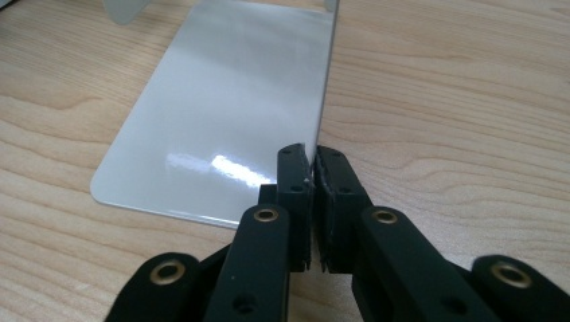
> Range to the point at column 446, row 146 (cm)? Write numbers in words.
Twelve centimetres.
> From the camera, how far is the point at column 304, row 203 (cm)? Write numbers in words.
Eight centimetres.
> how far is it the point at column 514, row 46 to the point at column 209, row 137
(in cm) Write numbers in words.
Seventeen centimetres.
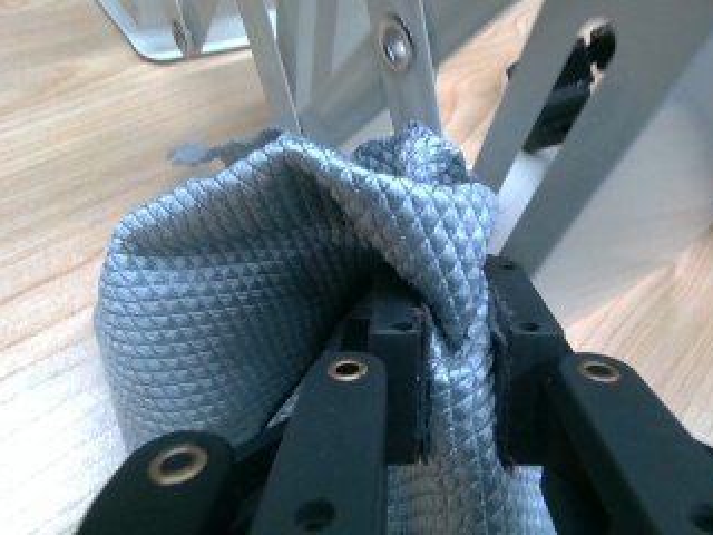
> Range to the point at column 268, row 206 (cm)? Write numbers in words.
Nine centimetres.
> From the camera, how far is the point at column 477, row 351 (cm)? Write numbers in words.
Eight centimetres.
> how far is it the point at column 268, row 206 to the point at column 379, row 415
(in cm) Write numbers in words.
Five centimetres.
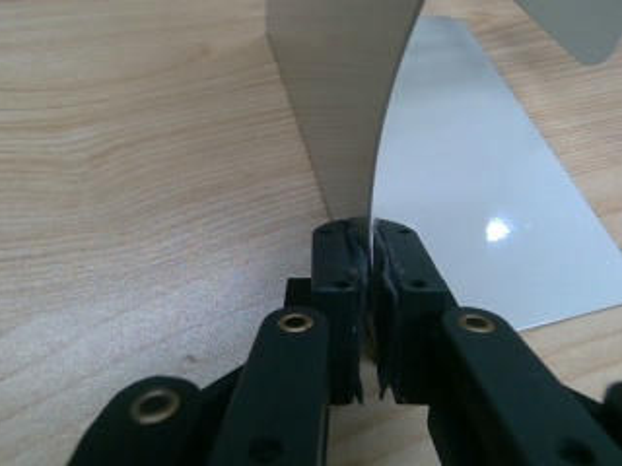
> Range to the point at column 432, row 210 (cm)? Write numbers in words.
Twelve centimetres.
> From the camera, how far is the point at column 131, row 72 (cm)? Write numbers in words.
Fifteen centimetres.
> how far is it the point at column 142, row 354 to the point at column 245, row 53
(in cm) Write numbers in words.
Eleven centimetres.
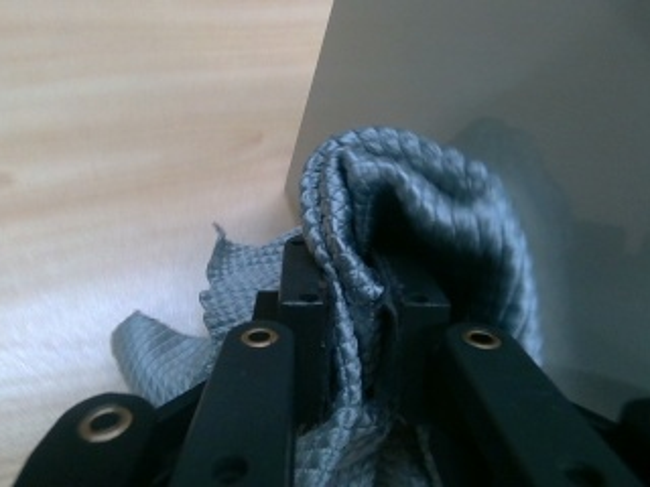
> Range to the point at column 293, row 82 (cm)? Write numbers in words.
Twenty-two centimetres.
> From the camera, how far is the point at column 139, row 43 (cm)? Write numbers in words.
Twenty centimetres.
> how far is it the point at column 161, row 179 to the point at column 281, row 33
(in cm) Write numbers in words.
Eleven centimetres.
